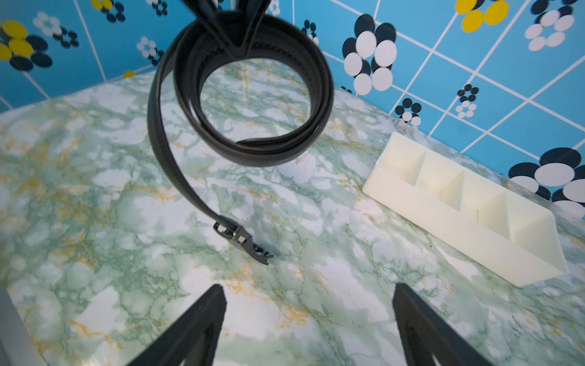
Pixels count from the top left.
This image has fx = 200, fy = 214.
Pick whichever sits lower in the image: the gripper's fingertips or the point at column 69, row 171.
the gripper's fingertips
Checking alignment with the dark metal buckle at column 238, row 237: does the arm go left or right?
left
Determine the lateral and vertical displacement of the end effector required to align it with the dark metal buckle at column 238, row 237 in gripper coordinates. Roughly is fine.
left 8 centimetres and down 8 centimetres
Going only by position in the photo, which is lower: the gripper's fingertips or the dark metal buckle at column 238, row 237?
the gripper's fingertips
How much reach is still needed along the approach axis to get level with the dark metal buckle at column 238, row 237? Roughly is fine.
13 centimetres
